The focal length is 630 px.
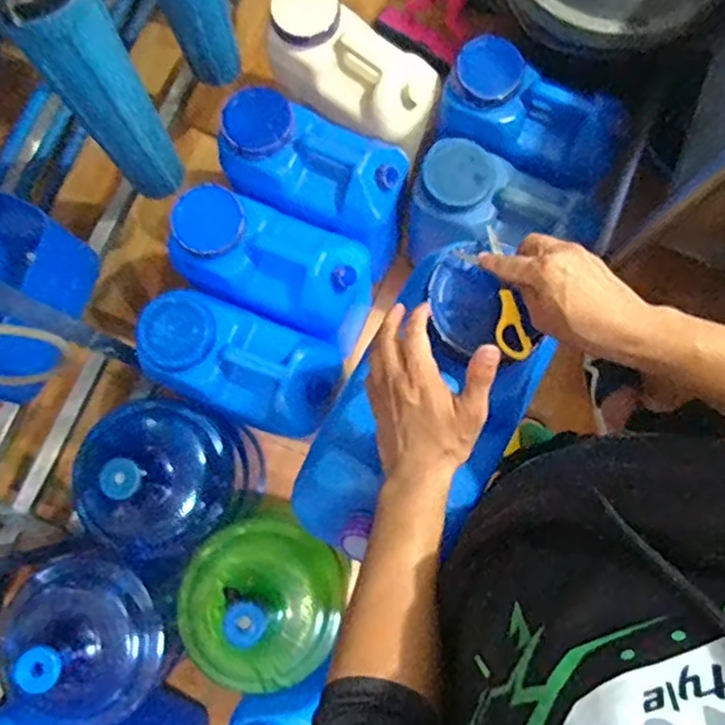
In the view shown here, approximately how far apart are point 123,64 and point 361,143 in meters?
0.388

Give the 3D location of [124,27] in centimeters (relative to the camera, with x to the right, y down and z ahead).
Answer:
(-53.6, -75.7, 143.9)

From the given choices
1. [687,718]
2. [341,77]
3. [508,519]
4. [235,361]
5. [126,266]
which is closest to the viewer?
[687,718]

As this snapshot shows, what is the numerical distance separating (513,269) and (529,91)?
2.286 feet

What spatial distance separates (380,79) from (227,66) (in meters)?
0.276

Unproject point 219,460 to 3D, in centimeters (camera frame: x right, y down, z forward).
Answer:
(-23.5, 16.2, 106.5)

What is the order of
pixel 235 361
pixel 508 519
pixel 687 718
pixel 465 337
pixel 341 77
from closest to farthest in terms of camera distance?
pixel 687 718 < pixel 508 519 < pixel 465 337 < pixel 235 361 < pixel 341 77

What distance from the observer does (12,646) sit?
96.9cm

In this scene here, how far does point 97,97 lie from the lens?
0.837 meters

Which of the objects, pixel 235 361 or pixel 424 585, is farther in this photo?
pixel 235 361

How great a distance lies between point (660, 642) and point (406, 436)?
0.278 metres

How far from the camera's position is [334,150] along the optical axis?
3.455ft

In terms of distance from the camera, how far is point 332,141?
3.477 ft

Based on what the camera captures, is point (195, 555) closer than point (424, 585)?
No

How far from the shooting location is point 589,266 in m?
0.484

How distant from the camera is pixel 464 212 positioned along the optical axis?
104.2 centimetres

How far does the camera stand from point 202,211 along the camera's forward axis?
3.351ft

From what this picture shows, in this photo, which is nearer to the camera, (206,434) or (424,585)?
(424,585)

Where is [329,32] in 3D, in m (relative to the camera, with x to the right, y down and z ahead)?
(-0.056, -0.565, 1.076)

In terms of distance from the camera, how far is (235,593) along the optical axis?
3.013 feet

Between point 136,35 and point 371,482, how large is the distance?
135.9 centimetres

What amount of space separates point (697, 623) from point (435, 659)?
20.1 centimetres

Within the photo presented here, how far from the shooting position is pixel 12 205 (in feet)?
3.581
